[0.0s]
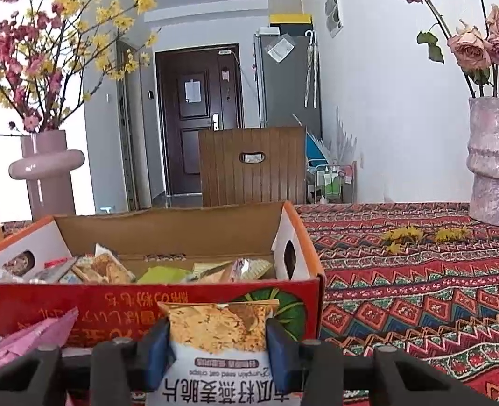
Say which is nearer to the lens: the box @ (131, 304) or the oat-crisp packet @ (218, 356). oat-crisp packet
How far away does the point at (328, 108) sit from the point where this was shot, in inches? 107.7
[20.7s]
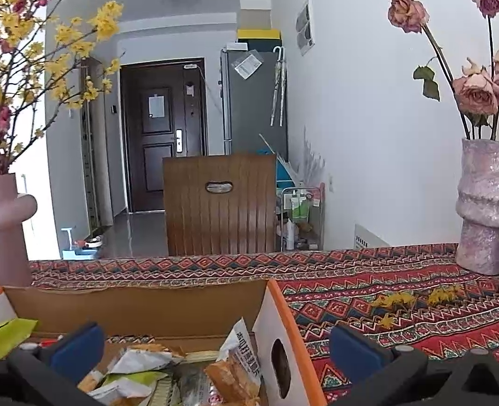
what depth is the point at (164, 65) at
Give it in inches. 174.6
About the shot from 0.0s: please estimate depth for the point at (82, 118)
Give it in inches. 103.9
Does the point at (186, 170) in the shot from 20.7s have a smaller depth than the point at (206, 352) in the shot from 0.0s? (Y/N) N
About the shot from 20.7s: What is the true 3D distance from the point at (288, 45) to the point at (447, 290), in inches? 105.7
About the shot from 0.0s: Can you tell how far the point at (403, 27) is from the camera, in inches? 45.6
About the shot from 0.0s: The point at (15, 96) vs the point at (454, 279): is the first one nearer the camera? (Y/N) N
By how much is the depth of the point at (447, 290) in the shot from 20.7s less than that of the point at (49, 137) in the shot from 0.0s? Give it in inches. 3.3
